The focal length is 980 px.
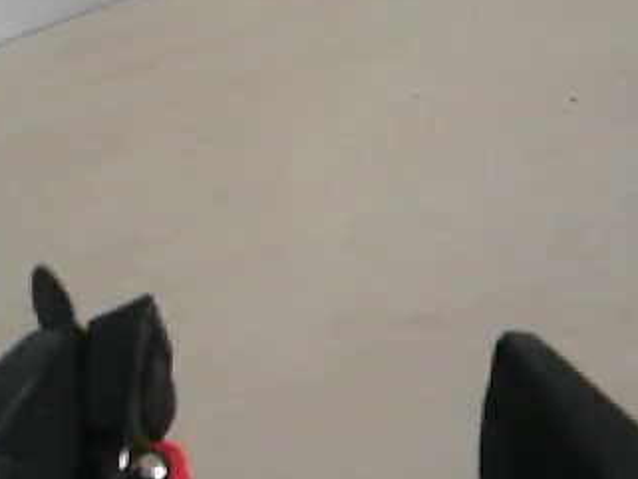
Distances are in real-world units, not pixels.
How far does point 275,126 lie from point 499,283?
15.4cm

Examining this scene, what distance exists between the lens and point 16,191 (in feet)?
1.828

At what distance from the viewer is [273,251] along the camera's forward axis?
17.75 inches

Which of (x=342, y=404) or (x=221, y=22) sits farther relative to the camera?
(x=221, y=22)

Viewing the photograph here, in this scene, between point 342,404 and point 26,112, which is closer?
point 342,404

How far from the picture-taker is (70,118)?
22.39 inches

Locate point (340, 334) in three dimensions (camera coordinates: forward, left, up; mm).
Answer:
(413, -9, -39)

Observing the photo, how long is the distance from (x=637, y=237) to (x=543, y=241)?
0.035 m

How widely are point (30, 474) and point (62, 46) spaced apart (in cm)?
54.4

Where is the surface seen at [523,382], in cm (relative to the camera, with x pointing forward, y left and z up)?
(10.6, -2.1, -1.5)

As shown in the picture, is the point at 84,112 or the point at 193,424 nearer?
the point at 193,424

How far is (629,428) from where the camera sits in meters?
0.098

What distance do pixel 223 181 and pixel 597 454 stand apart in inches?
15.93

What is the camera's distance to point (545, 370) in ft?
0.354

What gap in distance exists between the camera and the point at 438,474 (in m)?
0.366

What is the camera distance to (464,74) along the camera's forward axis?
1.472 ft

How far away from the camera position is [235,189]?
480mm

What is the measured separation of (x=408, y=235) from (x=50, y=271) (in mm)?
201

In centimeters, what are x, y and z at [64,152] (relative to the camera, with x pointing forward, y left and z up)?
(55.6, 14.6, 5.0)

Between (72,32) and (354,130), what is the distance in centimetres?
24.3

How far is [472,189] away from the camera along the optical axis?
41.7 centimetres
